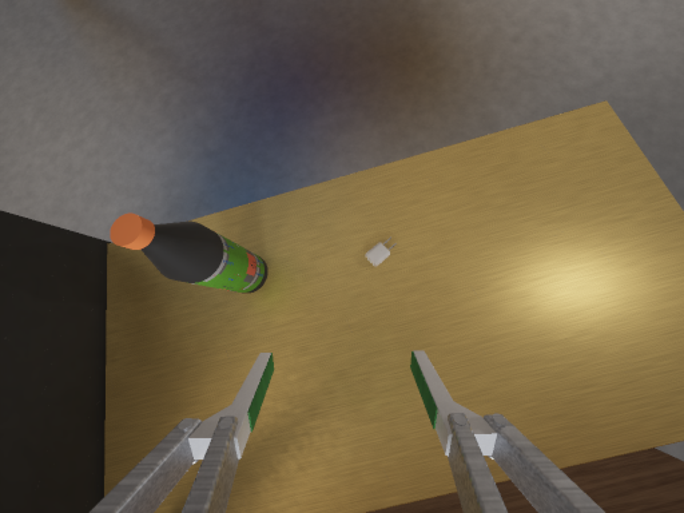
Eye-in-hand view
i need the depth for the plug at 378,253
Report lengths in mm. 388 mm
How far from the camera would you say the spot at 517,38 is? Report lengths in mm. 1247 mm
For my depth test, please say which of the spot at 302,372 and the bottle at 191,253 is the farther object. the spot at 302,372
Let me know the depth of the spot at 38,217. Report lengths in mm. 1304 mm
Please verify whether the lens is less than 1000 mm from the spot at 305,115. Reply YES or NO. NO
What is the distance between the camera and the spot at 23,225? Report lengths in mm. 359 mm
